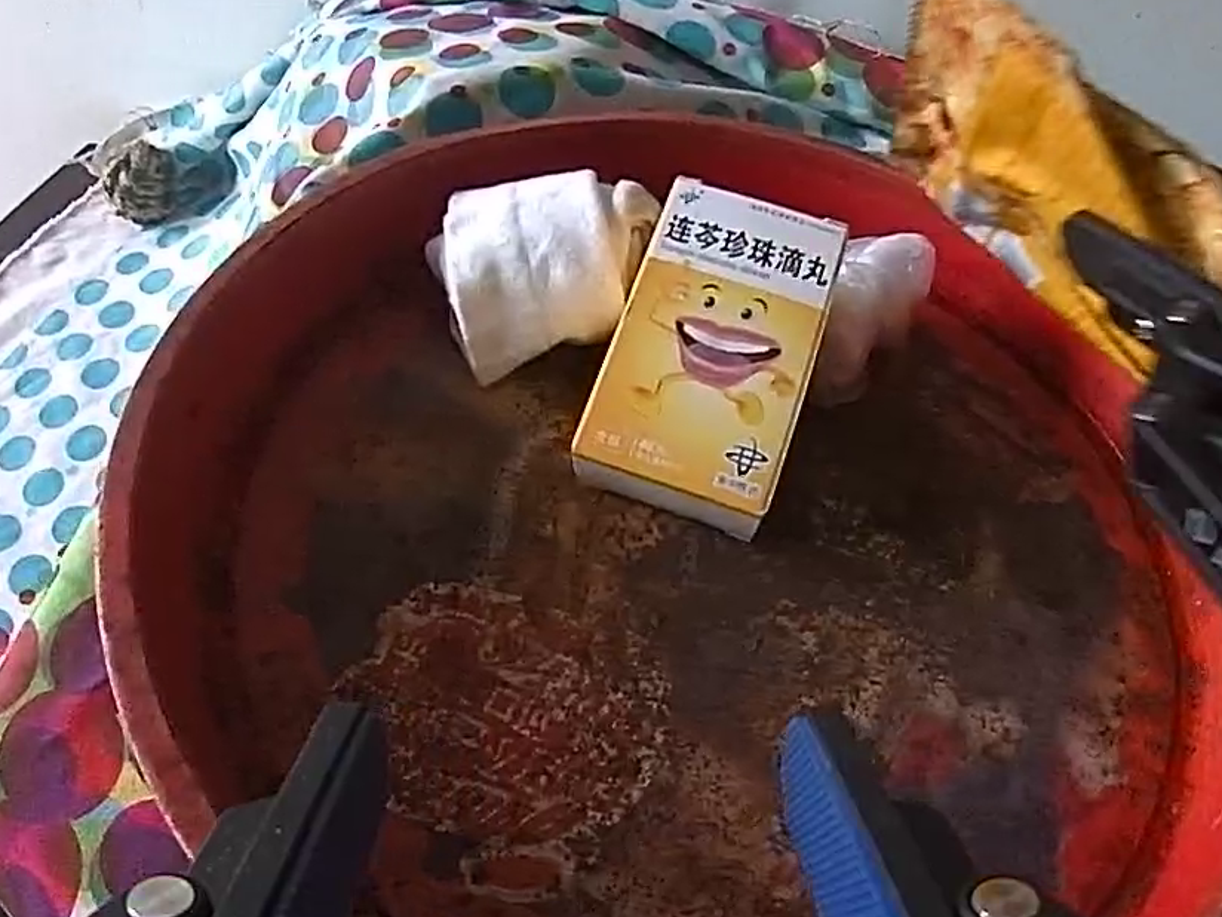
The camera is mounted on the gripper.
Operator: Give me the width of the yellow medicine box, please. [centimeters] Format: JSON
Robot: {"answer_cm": 5.0}
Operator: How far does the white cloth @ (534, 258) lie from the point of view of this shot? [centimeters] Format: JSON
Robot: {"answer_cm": 25.3}
